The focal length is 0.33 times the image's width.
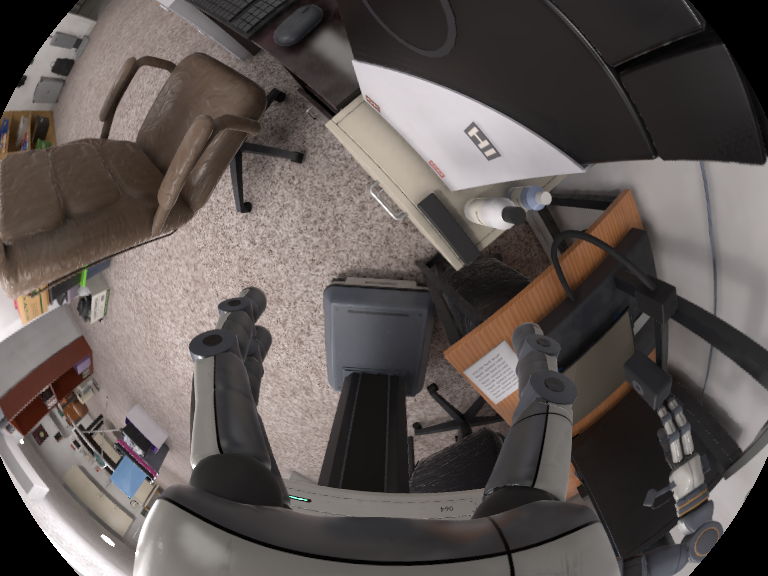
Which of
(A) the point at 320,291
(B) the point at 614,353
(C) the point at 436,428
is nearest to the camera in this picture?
(B) the point at 614,353

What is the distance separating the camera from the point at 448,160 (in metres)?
0.290

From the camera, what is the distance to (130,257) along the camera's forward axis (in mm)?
1230

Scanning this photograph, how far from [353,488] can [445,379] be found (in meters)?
0.973

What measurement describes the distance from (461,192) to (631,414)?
0.877 metres

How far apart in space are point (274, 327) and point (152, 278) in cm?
108.1

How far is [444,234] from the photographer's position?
16.33 inches

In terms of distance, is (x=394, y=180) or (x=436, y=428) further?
(x=436, y=428)

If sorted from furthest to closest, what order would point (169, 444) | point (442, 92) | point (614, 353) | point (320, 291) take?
point (169, 444)
point (320, 291)
point (614, 353)
point (442, 92)

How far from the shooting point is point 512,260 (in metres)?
1.161

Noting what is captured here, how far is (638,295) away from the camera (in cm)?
23.9

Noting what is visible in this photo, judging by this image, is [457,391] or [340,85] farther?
[457,391]

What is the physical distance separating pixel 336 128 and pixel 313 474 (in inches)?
101.50

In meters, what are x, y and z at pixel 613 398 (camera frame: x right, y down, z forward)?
(0.768, 0.370, 0.538)

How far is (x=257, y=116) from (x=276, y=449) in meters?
2.324

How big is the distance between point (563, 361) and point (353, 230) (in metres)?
0.988

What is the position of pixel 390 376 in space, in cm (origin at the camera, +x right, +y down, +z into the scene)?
(2.8, 38.6, 105.7)

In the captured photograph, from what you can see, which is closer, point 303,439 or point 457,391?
point 457,391

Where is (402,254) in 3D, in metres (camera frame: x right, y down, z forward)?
(0.087, -0.157, 1.177)

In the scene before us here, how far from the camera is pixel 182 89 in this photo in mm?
469

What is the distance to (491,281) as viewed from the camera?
818 millimetres

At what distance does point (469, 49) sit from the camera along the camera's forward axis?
91 mm

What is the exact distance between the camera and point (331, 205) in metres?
1.113
